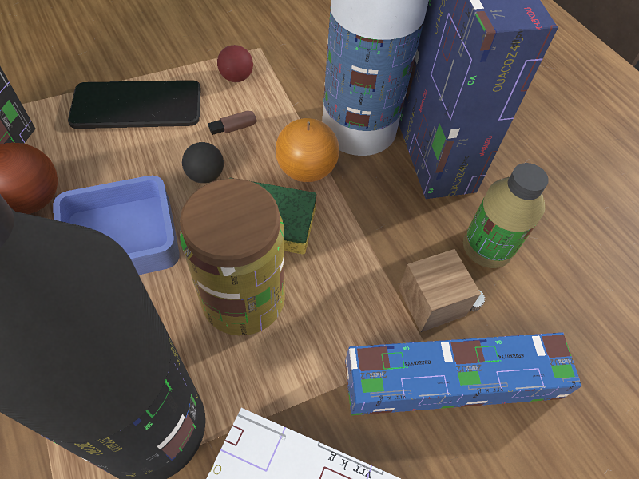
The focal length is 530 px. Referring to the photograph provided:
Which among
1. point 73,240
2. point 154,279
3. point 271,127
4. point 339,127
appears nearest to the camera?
point 73,240

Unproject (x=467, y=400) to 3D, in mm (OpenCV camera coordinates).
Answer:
(122, 133, 440)

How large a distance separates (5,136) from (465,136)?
1.531 feet

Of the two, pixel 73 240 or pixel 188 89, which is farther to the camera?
pixel 188 89

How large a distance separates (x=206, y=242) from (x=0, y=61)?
0.476m

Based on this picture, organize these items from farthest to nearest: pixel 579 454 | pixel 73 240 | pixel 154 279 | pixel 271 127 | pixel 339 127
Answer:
1. pixel 271 127
2. pixel 339 127
3. pixel 154 279
4. pixel 579 454
5. pixel 73 240

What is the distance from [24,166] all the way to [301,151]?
10.15 inches

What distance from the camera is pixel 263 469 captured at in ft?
1.318

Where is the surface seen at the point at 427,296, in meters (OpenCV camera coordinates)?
(0.093, 0.049, 0.460)

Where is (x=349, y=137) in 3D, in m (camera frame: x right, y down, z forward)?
(0.033, -0.111, 0.583)

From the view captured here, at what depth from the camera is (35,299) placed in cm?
20.1

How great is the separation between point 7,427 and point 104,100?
1.194 feet

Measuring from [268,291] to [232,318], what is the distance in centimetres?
4.3

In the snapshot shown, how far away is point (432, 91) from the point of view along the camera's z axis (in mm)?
516

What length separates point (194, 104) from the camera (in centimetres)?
62.2

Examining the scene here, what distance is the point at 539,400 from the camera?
46.3 cm

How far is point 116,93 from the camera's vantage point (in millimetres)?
625

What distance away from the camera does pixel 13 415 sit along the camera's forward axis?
0.781ft

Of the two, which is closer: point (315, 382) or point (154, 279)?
point (315, 382)

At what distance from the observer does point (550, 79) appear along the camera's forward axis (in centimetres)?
68.8

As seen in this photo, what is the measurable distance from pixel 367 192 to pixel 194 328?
9.06 inches

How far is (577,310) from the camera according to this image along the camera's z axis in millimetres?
513

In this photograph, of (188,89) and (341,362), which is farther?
(188,89)
